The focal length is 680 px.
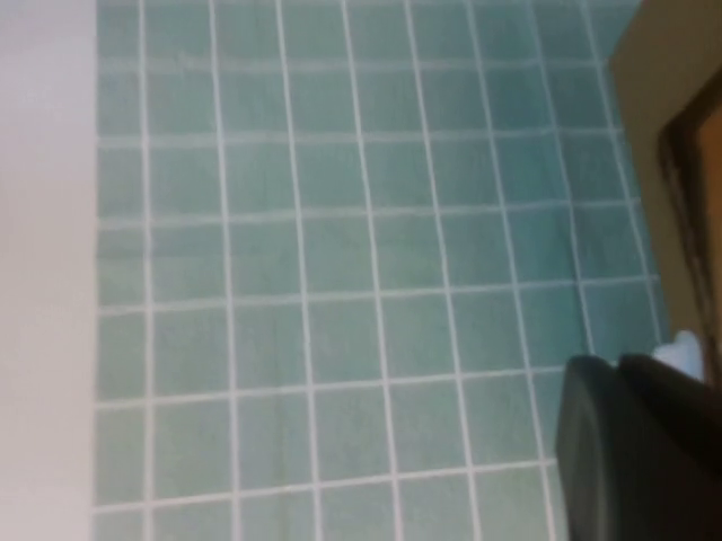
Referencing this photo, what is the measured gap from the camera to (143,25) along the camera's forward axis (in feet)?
1.257

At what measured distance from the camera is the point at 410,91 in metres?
0.402

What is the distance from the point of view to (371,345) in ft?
1.186

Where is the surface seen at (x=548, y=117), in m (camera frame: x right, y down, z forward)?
(0.120, -0.102, 0.415)

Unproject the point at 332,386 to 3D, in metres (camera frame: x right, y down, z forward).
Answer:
(-0.010, 0.052, 0.353)

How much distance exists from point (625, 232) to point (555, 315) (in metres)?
0.070

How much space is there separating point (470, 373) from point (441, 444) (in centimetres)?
4.1

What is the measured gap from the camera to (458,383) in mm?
364

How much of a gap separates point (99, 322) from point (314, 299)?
0.354ft

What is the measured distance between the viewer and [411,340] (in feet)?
1.201

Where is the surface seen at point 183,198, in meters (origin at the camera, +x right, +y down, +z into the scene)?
(-0.089, -0.046, 0.362)

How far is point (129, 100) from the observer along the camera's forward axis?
371 millimetres

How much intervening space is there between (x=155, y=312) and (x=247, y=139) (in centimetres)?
10.8

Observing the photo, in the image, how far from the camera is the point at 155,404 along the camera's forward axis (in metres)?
0.335

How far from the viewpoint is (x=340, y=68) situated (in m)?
0.398

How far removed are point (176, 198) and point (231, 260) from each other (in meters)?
0.044

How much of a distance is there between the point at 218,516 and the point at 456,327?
15.6 centimetres

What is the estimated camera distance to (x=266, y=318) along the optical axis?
0.355m
